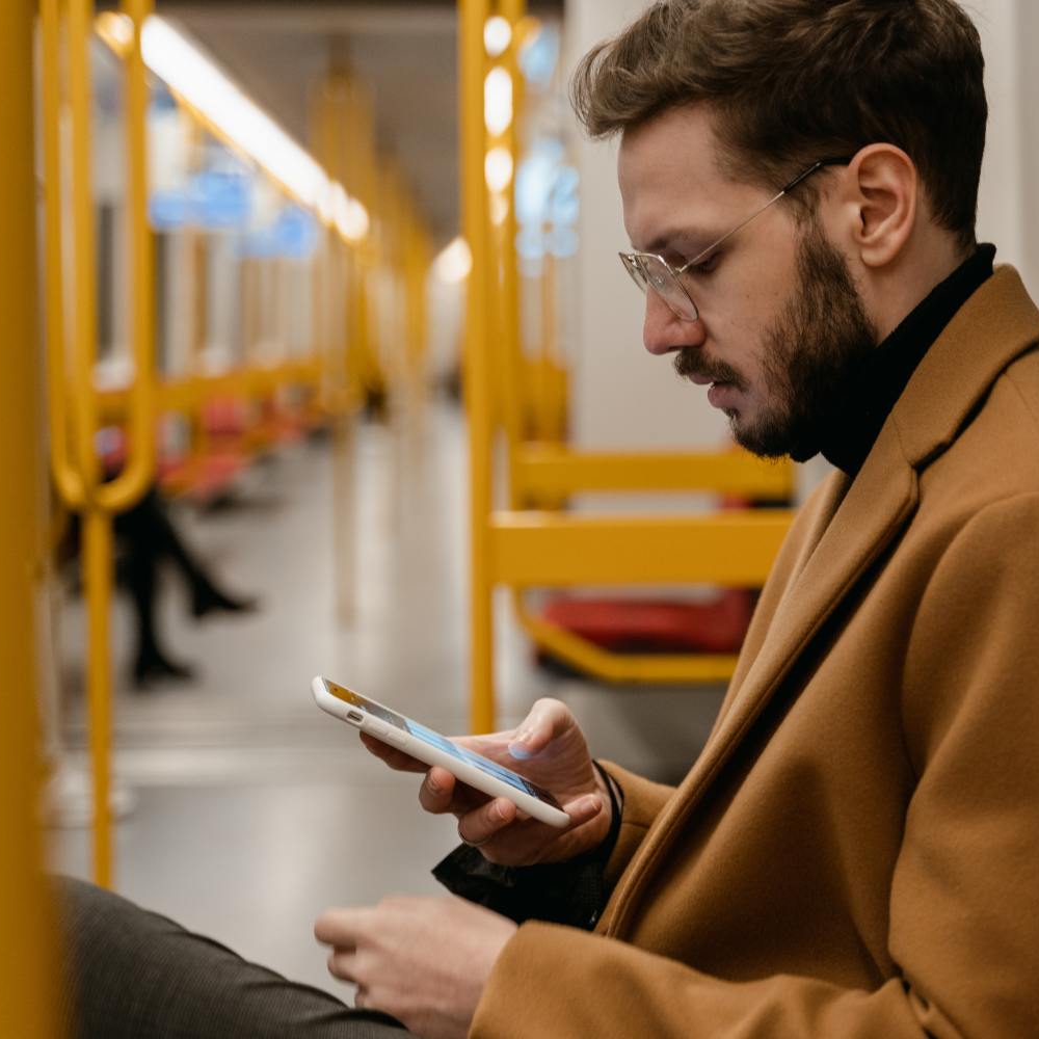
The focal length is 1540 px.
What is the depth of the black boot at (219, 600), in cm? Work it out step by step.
Edges: (190, 609), (257, 602)
Real size ~ 28.8 cm
Size in pixels = sqrt((257 - 190)**2 + (609 - 602)**2) = 67 px
Depth = focal length * real size / size in pixels = 1540 * 28.8 / 67 = 662.0 cm
